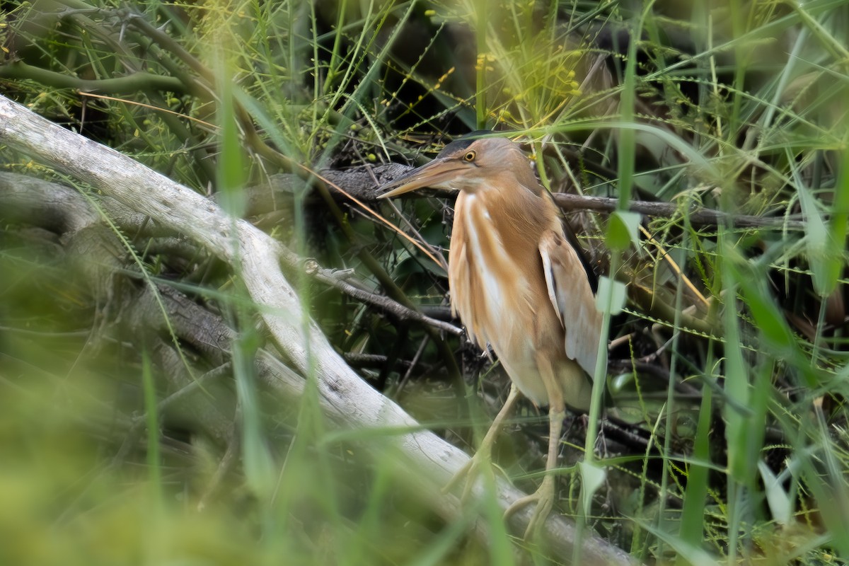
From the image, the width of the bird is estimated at 8.3cm.
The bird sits 77.5cm from the camera.
